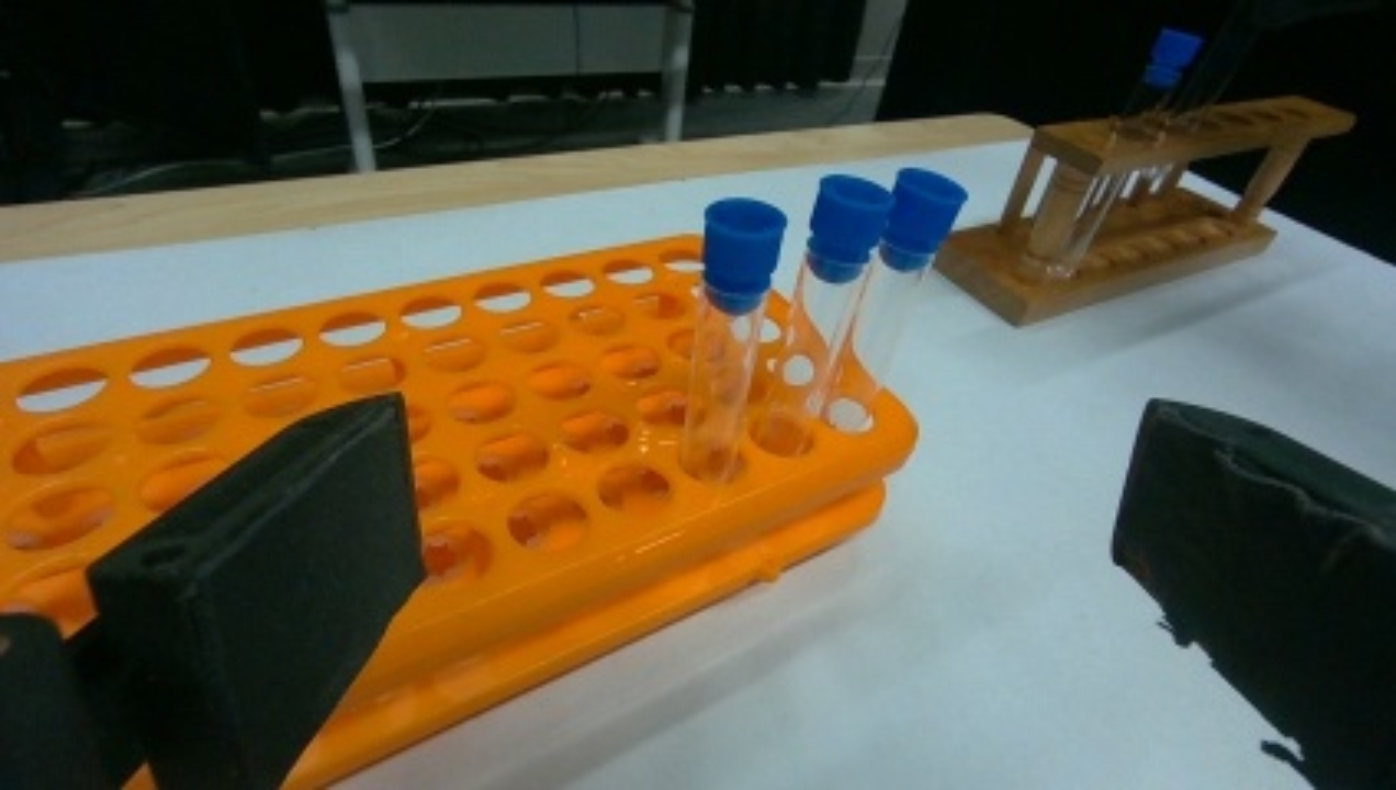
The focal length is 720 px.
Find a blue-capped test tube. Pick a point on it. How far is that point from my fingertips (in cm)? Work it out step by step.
Where the fingertips would meet: at (763, 437), depth ≈ 11.2 cm
Blue-capped test tube: at (742, 222), depth ≈ 14.4 cm
Forward = object depth − fingertip depth = 14.4 − 11.2 = 3.2 cm
Right of the fingertips ≈ -0.1 cm
Down from the fingertips ≈ -4.2 cm
Straight-line distance = √(forward² + right² + down²) = √(3.2² + (-0.1)² + (-4.2)²) = 5.3 cm
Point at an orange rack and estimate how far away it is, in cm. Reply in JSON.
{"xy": [584, 544], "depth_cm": 15.8}
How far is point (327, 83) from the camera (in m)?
1.90
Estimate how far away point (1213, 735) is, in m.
0.19
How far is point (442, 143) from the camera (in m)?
1.85
